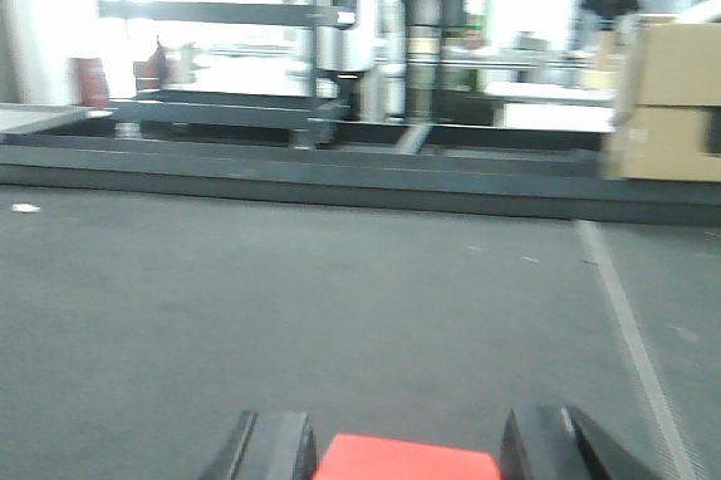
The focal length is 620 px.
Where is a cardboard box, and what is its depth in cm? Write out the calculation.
Location: (660, 145)
Endpoints: (704, 181), (706, 109)
Span in the image = √((706 - 704)² + (181 - 109)²) = 72 px
Physical span ≈ 11.1 cm
Distance from the camera = focal length × physical span / span in the image = 620 × 11.1 / 72 = 95.6 cm
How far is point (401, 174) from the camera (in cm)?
111.0
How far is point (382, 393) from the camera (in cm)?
61.3
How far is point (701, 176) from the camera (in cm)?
100.4
